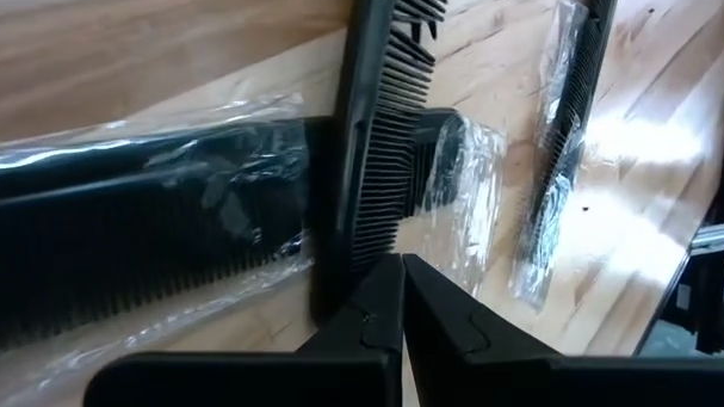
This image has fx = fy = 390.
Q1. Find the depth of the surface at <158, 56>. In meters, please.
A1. Roughly 0.064 m.

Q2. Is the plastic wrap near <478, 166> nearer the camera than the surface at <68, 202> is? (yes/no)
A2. no

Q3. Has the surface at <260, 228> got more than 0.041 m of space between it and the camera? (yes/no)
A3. yes

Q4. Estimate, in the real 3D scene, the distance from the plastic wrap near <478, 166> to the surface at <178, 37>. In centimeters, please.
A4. That's roughly 9.6 cm.

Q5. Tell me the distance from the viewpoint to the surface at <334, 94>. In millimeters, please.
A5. About 87 mm.

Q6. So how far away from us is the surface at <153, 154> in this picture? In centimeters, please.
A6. Somewhere near 6.6 cm.

